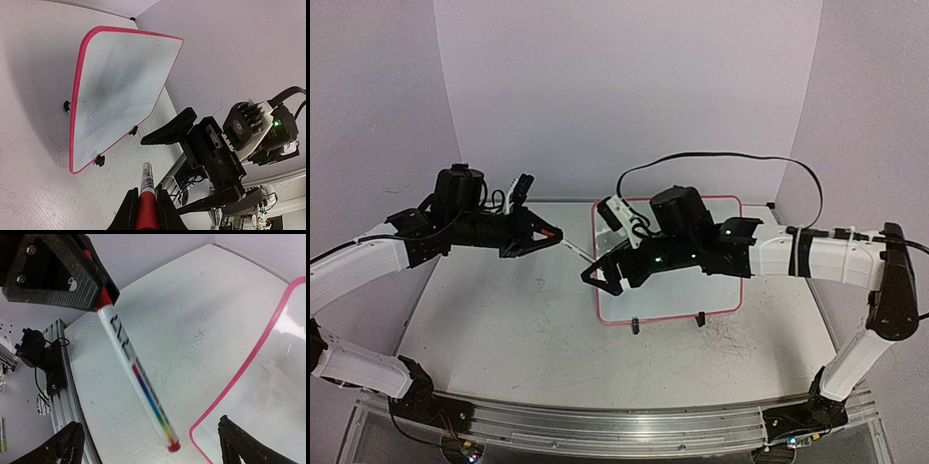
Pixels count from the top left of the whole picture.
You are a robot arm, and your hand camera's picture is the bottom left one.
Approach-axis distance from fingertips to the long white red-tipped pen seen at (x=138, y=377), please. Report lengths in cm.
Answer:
1.1 cm
